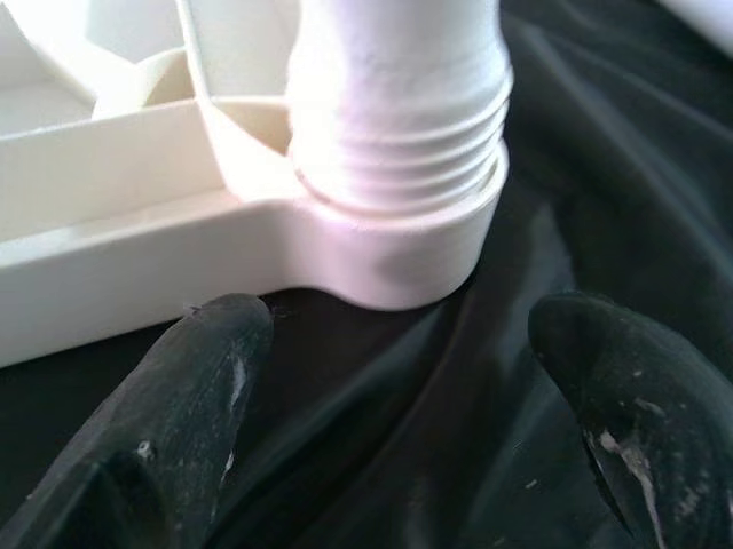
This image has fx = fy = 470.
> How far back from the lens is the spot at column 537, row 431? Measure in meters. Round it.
0.11 m
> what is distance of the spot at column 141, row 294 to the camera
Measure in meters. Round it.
0.11 m
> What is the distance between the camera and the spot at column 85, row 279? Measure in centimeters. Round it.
10 cm
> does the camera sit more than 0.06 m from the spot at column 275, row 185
Yep
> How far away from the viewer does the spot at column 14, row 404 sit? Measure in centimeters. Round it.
11 cm
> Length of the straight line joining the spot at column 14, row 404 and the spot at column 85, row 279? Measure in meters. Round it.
0.04 m
